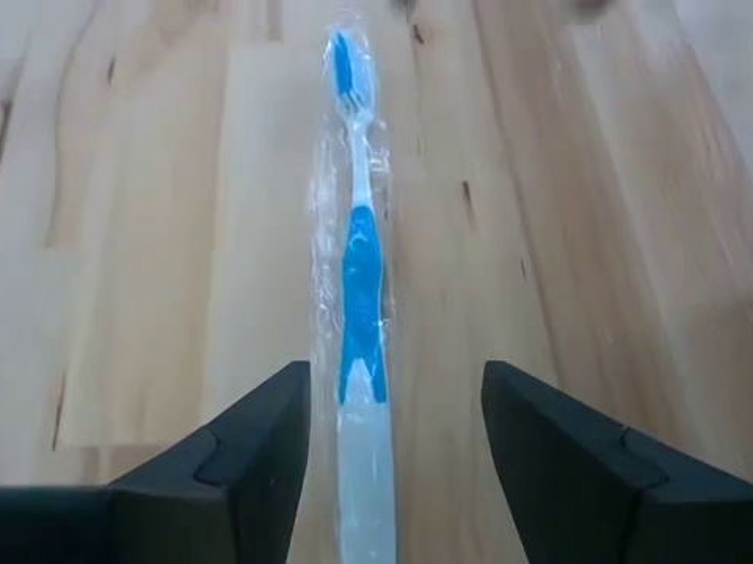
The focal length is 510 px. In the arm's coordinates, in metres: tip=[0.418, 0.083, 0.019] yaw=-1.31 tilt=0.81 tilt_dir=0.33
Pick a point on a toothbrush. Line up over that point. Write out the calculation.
Toothbrush: at (364, 406)
Going straight down, the gripper lands at: (405, 407)
Offset right in the picture: about -0.011 m
Offset up in the picture: about 0.000 m
Picture right, in the arm's axes = (cos(yaw), sin(yaw)) = (cos(-1.31), sin(-1.31)) = (0.258, -0.966)
Picture up, in the arm's axes = (-sin(yaw), cos(yaw)) = (0.966, 0.258)
Move = offset right * picture right + offset up * picture up = -0.011 * (0.258, -0.966) + 0.000 * (0.966, 0.258) = (-0.003, 0.011) m
Goal = tip + move = (0.418, 0.083) + (-0.003, 0.011) = (0.415, 0.094) m
Length of the move = sqrt((-0.003)^2 + 0.011^2) = 0.011 m
Lined up before moving (within 0.02 m)? 0.011 < 0.02, so yes
